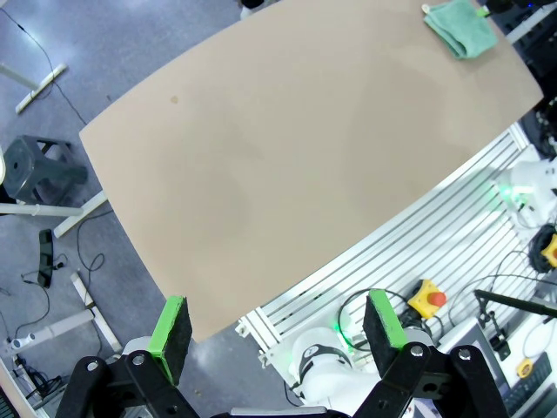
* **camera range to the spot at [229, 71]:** 26.7 inches
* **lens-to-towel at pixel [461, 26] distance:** 25.4 inches
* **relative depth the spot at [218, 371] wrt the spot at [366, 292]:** 29.6 inches
